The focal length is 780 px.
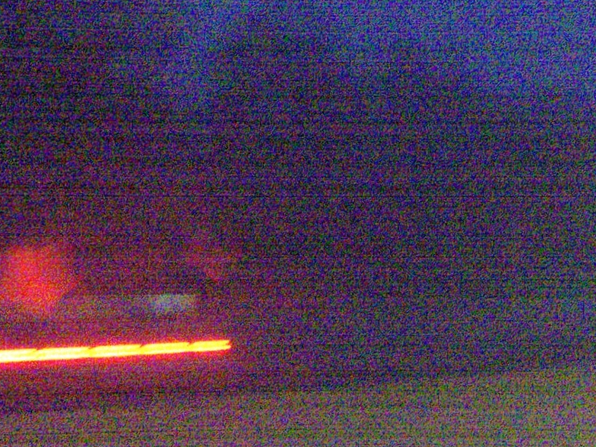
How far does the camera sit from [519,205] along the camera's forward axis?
145 feet

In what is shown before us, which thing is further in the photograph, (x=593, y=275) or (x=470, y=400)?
(x=593, y=275)

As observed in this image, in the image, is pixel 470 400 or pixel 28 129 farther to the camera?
pixel 28 129

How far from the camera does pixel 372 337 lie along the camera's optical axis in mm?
3962

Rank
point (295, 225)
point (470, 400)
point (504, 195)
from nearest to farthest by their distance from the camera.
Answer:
point (470, 400) → point (295, 225) → point (504, 195)

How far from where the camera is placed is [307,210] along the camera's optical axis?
39.2m

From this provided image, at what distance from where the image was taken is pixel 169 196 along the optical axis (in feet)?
115

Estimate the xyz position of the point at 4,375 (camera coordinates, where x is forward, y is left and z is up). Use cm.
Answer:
(638, 226, -115)

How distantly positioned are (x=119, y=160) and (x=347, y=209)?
11.2 meters

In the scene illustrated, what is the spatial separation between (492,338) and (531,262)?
39705 mm

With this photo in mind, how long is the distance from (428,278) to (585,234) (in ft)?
41.5

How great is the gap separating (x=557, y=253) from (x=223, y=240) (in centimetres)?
1982

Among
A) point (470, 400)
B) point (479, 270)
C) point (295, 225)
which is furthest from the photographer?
point (479, 270)

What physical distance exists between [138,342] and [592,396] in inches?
168

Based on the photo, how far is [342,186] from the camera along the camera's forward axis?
39.9 metres

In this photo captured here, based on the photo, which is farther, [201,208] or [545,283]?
[545,283]

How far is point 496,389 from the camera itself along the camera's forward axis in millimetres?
3356

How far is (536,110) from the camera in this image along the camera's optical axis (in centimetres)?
5727

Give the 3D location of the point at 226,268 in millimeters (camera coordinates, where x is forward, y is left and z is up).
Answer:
(35584, 3134, -1965)

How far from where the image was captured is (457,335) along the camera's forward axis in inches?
198

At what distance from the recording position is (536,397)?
11.2ft

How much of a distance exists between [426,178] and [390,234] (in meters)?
9.24

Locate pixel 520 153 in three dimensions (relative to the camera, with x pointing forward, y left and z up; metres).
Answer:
(61.05, -18.04, 5.43)
